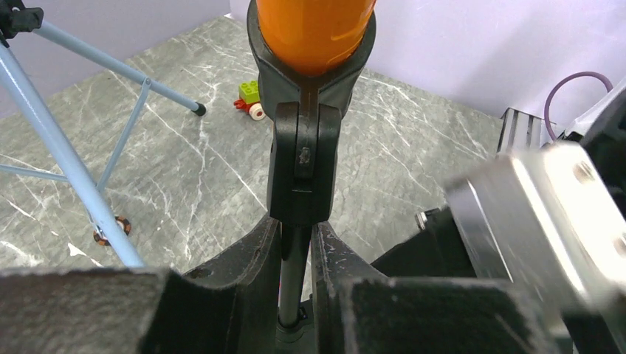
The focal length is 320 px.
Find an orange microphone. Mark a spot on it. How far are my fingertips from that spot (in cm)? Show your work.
Where the fingertips would meet: pixel (299, 216), depth ≈ 14.9 cm
Orange microphone: pixel (311, 29), depth ≈ 8.6 cm
Forward = object depth - fingertip depth = 8.6 - 14.9 = -6.3 cm
Right of the fingertips ≈ 0.6 cm
Down from the fingertips ≈ -5.8 cm
Distance = √(forward² + right² + down²) = √((-6.3)² + 0.6² + (-5.8)²) = 8.6 cm
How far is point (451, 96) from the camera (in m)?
0.69
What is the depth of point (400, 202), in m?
0.46
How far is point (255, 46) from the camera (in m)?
0.10
